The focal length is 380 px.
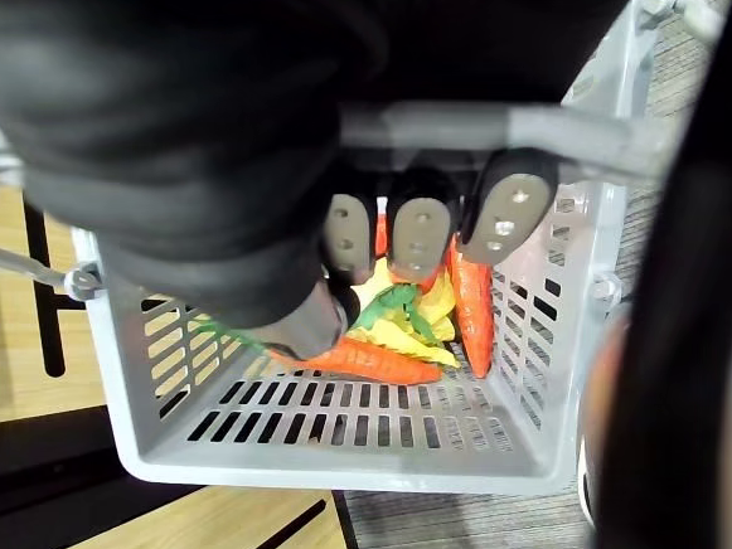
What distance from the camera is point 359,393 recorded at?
0.34 m

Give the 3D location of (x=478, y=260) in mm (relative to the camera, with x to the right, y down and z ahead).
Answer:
(31, -4, 106)

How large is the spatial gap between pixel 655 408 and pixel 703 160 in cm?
5.4

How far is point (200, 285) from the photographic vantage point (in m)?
0.06

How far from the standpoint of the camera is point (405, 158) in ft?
0.27

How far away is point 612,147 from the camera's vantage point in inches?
2.94

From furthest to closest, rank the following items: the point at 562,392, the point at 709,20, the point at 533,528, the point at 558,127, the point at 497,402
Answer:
the point at 533,528 → the point at 497,402 → the point at 562,392 → the point at 709,20 → the point at 558,127

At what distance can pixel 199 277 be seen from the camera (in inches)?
2.45

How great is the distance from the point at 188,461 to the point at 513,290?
25.7cm

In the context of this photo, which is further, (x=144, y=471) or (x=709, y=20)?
(x=144, y=471)

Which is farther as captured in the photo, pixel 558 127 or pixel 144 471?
pixel 144 471

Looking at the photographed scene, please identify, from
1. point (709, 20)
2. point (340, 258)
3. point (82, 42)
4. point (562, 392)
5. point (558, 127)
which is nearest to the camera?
point (82, 42)

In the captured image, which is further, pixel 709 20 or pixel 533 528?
pixel 533 528

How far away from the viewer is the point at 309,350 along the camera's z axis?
9.8 centimetres

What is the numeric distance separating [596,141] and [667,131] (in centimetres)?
1.2

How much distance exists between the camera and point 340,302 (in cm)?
10.8

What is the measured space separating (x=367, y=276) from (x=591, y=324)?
16.4 centimetres

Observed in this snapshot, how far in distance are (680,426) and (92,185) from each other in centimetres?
12.3

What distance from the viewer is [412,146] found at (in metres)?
0.08

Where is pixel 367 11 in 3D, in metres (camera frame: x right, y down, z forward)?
(0.000, -0.036, 0.055)

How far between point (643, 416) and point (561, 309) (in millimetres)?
160

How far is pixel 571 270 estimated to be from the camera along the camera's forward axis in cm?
22.2

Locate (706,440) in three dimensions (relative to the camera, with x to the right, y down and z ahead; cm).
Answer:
(7.8, 3.8, 8.7)
